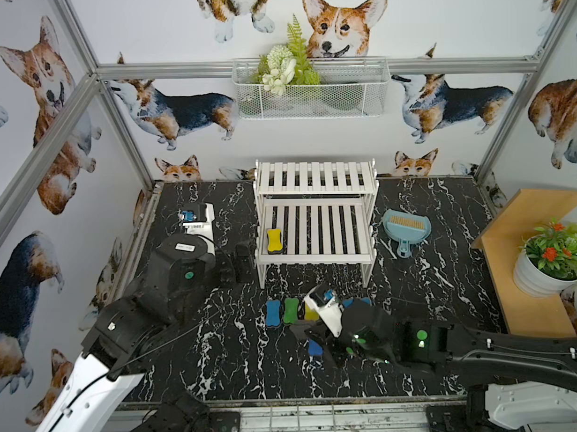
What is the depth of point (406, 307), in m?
0.938
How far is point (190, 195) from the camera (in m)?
1.209
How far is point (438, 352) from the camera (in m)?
0.520
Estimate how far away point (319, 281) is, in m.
0.991
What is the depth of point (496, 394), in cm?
63.8
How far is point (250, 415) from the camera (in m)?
0.786
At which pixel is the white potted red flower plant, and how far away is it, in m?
(550, 262), 0.777 m
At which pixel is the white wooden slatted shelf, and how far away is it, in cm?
(309, 213), 98.2 cm
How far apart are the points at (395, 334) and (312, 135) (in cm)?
73.5
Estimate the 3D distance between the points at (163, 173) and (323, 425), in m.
0.946
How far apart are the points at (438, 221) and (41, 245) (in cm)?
106.3
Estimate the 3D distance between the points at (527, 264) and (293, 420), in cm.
63.8
